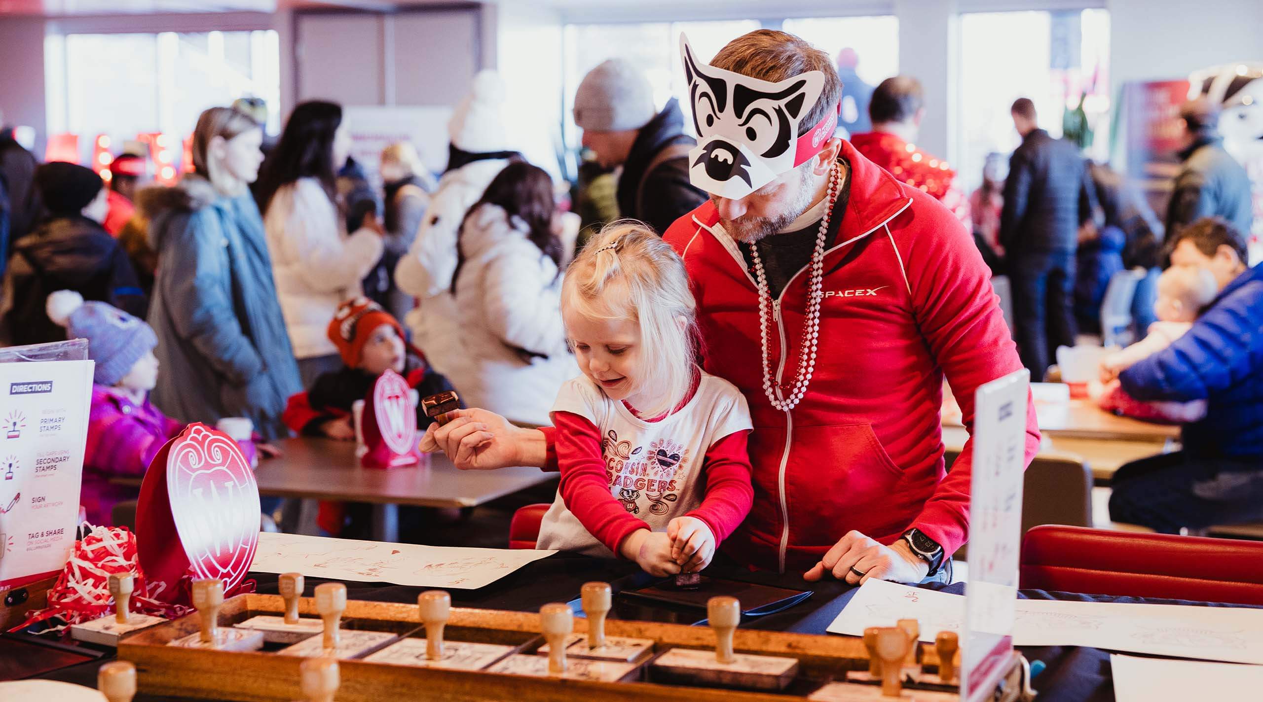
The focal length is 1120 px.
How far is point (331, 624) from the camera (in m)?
1.15
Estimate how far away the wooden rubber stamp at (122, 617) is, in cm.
131.6
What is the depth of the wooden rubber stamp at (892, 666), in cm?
99.5
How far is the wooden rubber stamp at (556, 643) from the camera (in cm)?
106.3
